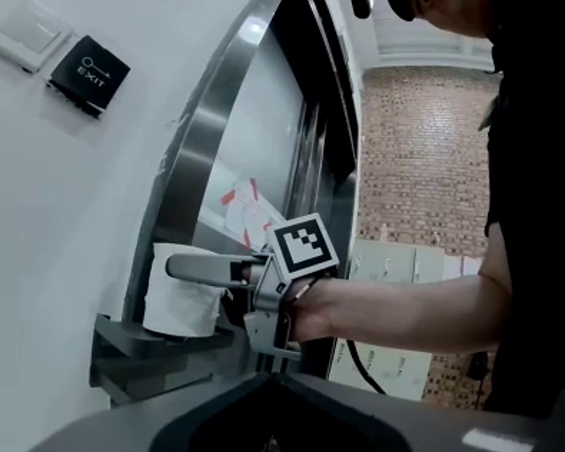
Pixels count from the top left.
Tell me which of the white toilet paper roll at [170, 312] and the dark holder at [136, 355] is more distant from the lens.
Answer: The white toilet paper roll
